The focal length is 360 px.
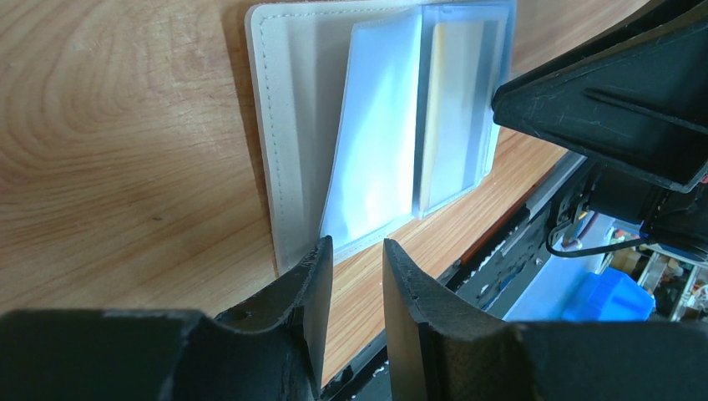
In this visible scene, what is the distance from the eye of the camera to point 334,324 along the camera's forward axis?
0.183m

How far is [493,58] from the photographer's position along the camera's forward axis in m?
0.185

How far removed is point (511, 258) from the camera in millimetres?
343

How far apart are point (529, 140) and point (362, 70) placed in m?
0.192

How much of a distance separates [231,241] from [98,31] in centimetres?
6.9

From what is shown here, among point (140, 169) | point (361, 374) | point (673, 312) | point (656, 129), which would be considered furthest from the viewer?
point (673, 312)

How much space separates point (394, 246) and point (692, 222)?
36.9 centimetres

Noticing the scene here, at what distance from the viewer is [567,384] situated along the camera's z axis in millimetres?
30

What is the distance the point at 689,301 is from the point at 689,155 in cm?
571.0

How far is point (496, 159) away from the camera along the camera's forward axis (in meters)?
0.245

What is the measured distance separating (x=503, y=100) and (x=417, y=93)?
0.129 ft

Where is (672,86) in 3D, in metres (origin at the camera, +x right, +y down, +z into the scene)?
(0.118, -0.045, 0.135)

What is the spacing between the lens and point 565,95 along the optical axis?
5.87 inches

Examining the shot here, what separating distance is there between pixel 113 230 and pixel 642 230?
46.5cm

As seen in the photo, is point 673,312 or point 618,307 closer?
point 618,307

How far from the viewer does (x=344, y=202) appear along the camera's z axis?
0.151 meters

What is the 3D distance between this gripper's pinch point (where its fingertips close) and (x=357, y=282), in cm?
4.1

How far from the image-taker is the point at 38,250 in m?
0.087

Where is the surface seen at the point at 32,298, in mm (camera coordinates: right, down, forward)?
(-82, 24, 89)

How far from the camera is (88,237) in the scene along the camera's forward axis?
0.305ft

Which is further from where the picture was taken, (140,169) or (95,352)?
(140,169)

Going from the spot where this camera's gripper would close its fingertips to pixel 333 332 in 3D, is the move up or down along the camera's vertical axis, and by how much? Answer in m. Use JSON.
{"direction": "down", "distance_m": 0.048}

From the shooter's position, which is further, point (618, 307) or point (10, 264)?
point (618, 307)

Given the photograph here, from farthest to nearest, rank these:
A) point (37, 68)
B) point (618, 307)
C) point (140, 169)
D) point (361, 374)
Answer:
point (618, 307)
point (361, 374)
point (140, 169)
point (37, 68)

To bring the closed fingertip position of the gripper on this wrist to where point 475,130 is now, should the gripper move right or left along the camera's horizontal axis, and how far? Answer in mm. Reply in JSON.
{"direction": "right", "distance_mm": 64}

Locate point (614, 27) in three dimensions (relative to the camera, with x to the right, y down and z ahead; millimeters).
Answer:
(118, -82, 165)

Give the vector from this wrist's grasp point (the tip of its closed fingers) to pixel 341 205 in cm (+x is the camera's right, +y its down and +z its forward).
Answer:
(-0.6, -1.7, 0.2)
